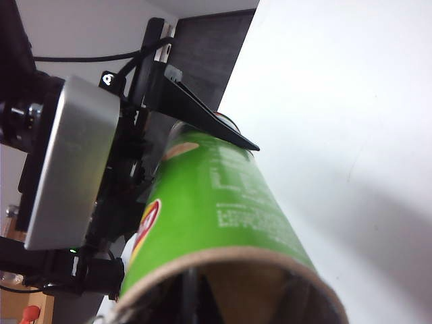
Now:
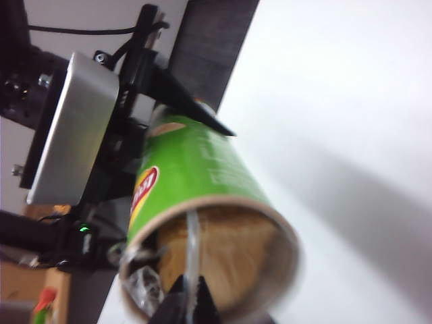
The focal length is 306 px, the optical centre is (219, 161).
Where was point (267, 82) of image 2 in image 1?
[260, 106]
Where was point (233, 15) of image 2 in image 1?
[222, 35]
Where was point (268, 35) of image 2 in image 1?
[260, 61]
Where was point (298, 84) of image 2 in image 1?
[290, 110]
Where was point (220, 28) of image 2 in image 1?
[210, 47]
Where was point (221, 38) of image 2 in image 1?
[210, 57]
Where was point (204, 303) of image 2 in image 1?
on the gripper
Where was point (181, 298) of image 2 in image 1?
on the gripper
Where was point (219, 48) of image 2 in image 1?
[209, 67]
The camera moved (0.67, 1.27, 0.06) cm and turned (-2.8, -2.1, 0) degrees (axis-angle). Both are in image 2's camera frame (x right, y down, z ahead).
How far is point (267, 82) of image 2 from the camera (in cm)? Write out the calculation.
Same point in image 1: (260, 106)
Lens distortion: small
Without the rotation = (260, 106) rotated by (2.8, 2.1, 0) degrees = (272, 90)
Disparity in y = 90 − 82 = 8 px, too small to triangulate
Depth by eye ≈ 44.8 cm
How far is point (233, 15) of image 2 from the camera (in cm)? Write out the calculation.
Same point in image 1: (222, 35)
Lens distortion: small
Without the rotation = (222, 35) rotated by (2.8, 2.1, 0) degrees = (233, 17)
Disparity in y = 17 − 15 = 2 px, too small to triangulate
Depth by eye ≈ 193.8 cm
